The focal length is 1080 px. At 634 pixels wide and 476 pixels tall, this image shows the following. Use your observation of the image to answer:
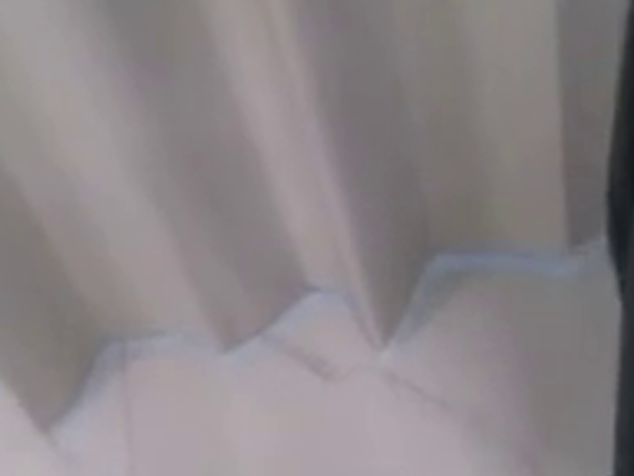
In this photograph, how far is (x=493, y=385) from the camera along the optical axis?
3.947 feet

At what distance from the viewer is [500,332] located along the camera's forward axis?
1.237m

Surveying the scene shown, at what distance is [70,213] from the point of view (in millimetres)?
1123

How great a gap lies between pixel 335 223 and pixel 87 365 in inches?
14.88

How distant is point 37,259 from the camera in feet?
3.840

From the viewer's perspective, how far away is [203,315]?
1.238m

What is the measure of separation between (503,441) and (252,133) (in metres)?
0.424

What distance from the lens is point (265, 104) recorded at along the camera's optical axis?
1041mm

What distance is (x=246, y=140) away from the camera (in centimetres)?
108.7

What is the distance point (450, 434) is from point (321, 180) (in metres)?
0.319

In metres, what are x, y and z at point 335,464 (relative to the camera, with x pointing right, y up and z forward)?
(0.019, -0.250, 1.182)

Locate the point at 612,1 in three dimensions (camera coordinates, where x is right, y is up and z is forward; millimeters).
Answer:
(272, 217, 1018)

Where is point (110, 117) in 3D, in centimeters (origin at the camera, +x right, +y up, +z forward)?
(-19.4, 11.2, 100.0)

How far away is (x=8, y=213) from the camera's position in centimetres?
111.4

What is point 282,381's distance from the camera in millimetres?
1256

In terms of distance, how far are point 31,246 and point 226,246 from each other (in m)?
0.213

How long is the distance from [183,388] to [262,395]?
9.9 centimetres

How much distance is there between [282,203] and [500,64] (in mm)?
272
